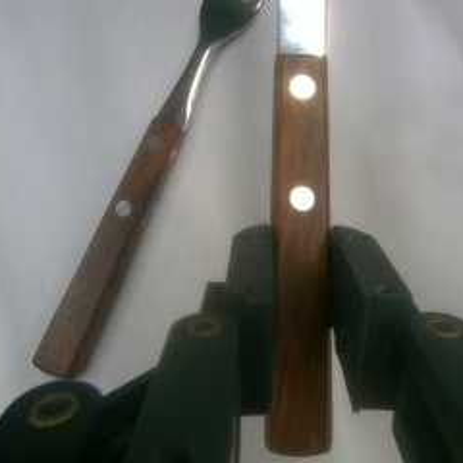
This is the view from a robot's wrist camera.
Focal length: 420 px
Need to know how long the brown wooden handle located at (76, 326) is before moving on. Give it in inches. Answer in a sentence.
Lengthwise, the brown wooden handle located at (76, 326) comes in at around 3.8 inches.
